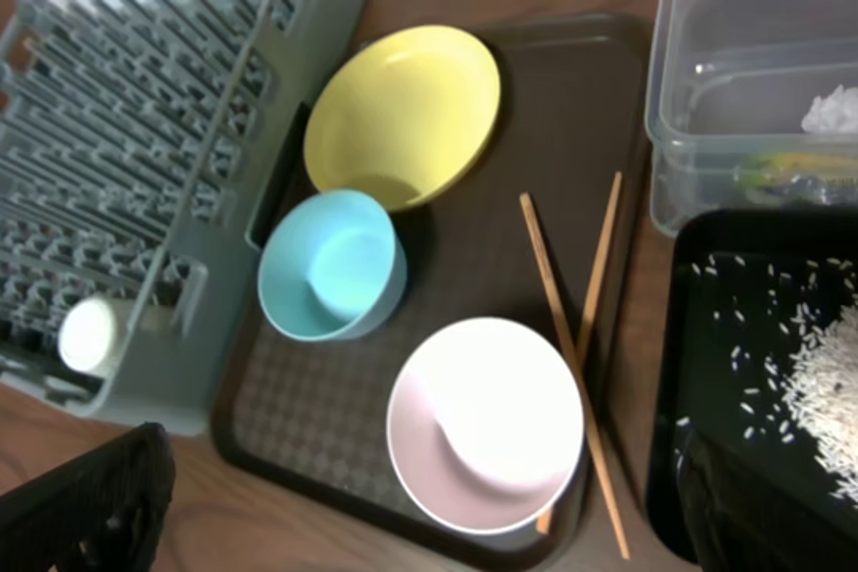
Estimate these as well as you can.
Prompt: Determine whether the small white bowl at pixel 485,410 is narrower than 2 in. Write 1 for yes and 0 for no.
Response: 0

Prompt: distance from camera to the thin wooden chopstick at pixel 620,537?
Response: 11.2 in.

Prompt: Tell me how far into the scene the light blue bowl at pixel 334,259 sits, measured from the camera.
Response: 17.1 in.

